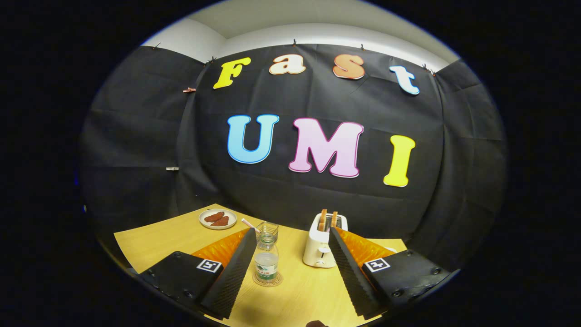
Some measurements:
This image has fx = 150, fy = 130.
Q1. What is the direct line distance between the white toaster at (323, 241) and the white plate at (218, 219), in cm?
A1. 53.6 cm

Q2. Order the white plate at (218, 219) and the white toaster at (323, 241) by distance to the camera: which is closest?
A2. The white toaster

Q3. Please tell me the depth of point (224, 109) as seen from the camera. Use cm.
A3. 83.7 cm

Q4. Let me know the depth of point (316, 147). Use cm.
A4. 70.4 cm

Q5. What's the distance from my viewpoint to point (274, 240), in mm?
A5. 526 mm

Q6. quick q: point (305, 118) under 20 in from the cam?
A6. No

